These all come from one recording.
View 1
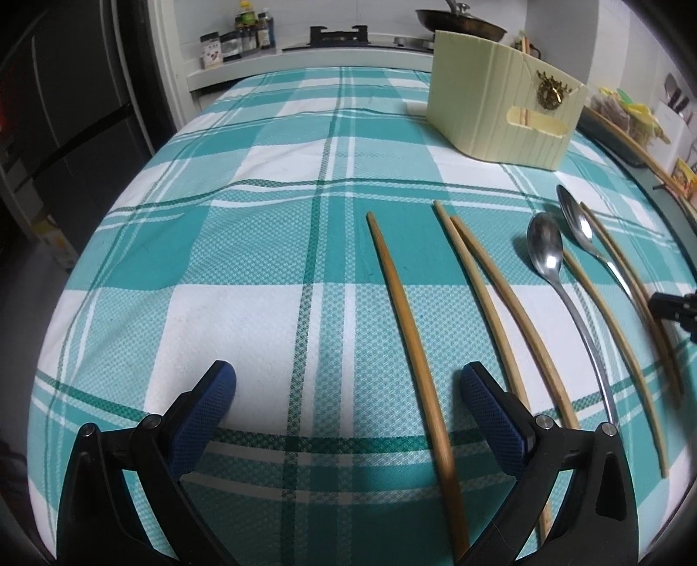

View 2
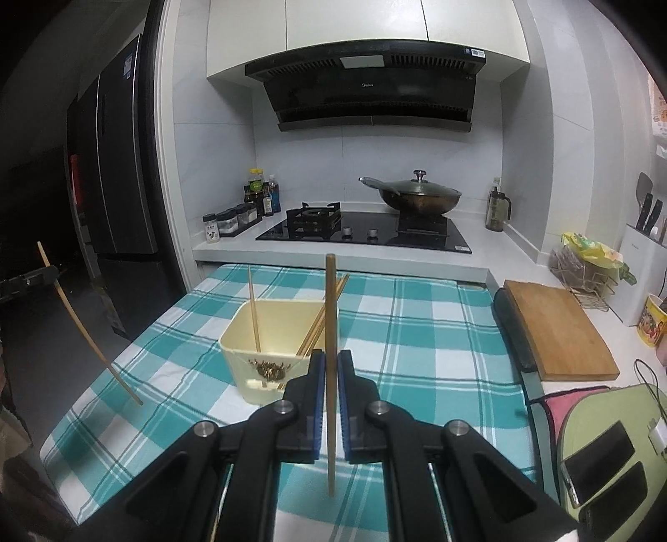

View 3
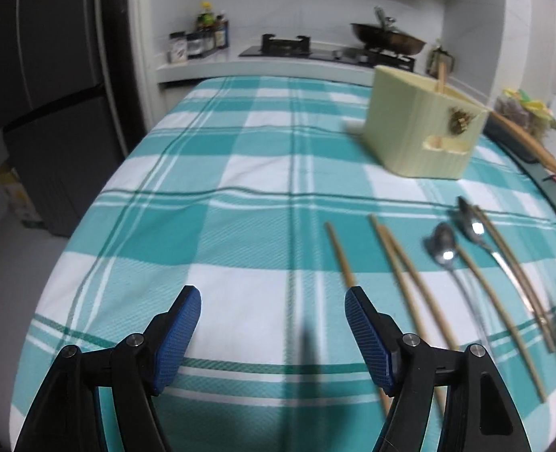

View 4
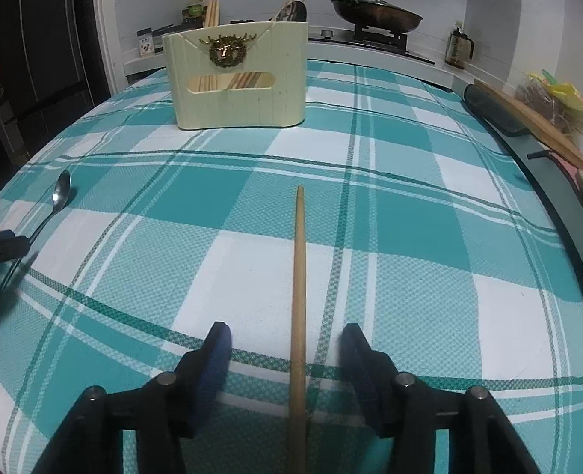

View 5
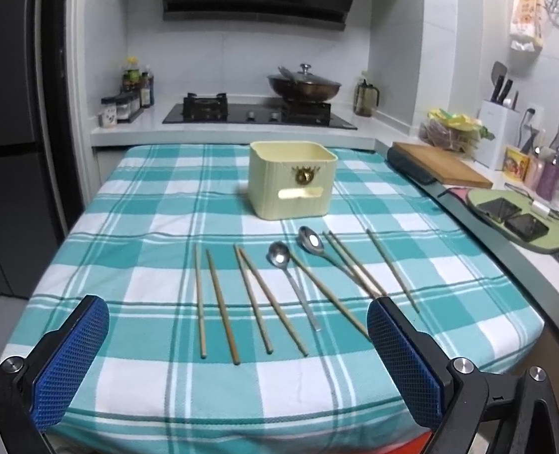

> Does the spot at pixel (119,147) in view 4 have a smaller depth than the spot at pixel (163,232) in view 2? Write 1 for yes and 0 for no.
1
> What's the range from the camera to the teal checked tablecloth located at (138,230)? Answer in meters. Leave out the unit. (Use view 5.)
0.536
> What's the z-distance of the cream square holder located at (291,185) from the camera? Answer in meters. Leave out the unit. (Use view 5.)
0.596
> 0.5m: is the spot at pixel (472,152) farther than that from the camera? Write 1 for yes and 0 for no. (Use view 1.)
0
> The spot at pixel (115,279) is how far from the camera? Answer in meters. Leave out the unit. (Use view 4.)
0.144
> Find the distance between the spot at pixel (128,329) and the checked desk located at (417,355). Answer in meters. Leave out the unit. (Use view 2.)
1.858
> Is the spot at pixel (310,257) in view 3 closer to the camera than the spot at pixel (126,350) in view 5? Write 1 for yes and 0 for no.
1
